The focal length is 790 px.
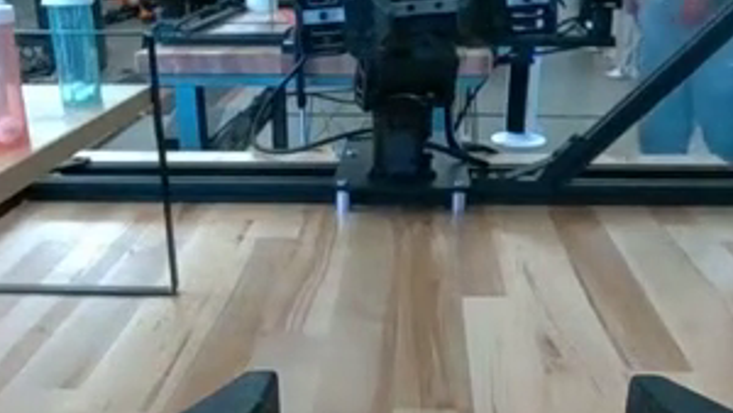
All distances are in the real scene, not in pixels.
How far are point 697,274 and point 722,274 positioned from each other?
0.019m

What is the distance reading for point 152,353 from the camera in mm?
486

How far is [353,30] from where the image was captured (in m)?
0.649

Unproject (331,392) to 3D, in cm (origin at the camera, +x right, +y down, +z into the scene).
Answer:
(-2.0, 10.5, 44.2)

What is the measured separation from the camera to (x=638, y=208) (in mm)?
728

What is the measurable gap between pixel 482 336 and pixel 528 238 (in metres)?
0.185

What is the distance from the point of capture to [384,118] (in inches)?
28.94

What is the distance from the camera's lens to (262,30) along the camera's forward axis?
76.41 inches

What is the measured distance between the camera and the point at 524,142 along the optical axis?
785 millimetres

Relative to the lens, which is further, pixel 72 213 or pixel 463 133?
pixel 463 133

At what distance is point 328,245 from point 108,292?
0.576 ft

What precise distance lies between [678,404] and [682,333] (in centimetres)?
44.2

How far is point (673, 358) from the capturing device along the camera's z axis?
18.35 inches

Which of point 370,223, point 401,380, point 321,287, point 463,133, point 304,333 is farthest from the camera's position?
point 463,133

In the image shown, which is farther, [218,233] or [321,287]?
[218,233]

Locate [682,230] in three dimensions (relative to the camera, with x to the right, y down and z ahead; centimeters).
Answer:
(27.2, 2.1, 67.0)

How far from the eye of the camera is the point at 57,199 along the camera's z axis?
77.8cm
